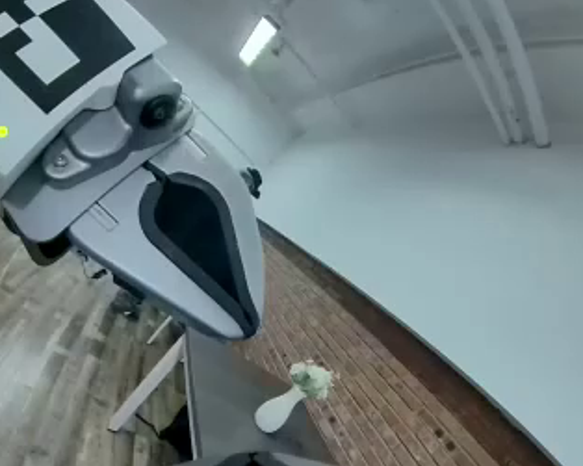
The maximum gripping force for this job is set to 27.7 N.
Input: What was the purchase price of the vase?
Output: The photo cannot show that.
Input: Which is more close to camera, pixel (38,318) or the vase at (290,396)? Tell me briefly.
Output: The vase at (290,396), I think.
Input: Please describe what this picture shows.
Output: A grey gripper with a black-and-white marker panel is seen in a room with pale walls and wood-patterned flooring, near a dark surface holding a white vase of pale flowers.
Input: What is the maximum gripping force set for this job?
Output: The maximum gripping force is set to 27.7 N.
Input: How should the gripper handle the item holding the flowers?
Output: Grip it gently and keep it upright.
